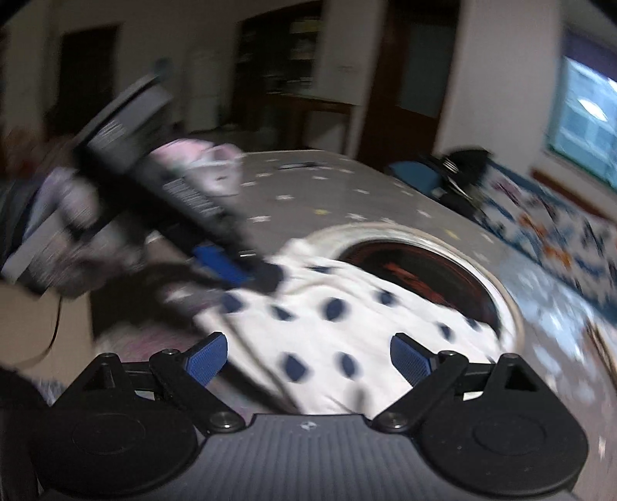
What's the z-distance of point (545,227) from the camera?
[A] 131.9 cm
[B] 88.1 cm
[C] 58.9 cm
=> A
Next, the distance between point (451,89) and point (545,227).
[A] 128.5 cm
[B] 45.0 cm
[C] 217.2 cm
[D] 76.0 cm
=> A
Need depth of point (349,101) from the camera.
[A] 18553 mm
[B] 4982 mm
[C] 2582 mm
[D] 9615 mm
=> C
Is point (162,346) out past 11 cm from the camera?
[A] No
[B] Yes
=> B
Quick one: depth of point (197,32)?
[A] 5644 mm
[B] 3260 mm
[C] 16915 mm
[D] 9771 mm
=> B
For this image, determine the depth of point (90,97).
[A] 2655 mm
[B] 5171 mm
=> A
